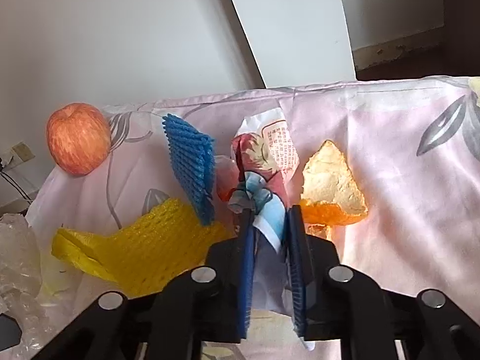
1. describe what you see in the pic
A black gripper reaches over a cloth-covered surface with a red apple, blue and yellow netting-like material, a crumpled wrapper and a piece of orange peel, next to a white wall.
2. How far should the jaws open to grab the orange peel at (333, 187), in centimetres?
3.8
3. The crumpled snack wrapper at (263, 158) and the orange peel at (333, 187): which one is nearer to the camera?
crumpled snack wrapper
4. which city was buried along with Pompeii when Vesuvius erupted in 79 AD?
Herculaneum was buried in the same eruption.
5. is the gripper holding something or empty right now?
It looks like it's holding a crumpled, colorful wrapper between its fingers.
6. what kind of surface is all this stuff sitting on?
It's sitting on a pale pink cloth with a grey leaf pattern.
